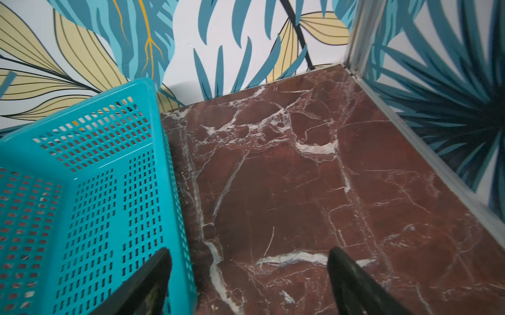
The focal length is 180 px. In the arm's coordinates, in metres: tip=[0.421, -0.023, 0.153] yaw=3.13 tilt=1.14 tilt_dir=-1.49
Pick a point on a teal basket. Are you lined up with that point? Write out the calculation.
Teal basket: at (90, 206)
Going straight down, the gripper lands at: (272, 282)
Offset right in the image ≈ -0.302 m
Offset up in the image ≈ 0.103 m
Image right, in the arm's axes = (cos(yaw), sin(yaw)) = (cos(3.13), sin(3.13)) = (-1.000, 0.012)
Image up, in the arm's axes = (-sin(yaw), cos(yaw)) = (-0.012, -1.000)
Move = offset right * image right + offset up * image up = -0.302 * (-1.000, 0.012) + 0.103 * (-0.012, -1.000) = (0.301, -0.107) m
New position = tip + move = (0.421, -0.023) + (0.301, -0.107) = (0.722, -0.130) m
Distance to move = sqrt(0.301^2 + (-0.107)^2) = 0.319 m
Lined up (within 0.02 m)? 0.319 >= 0.02, so no
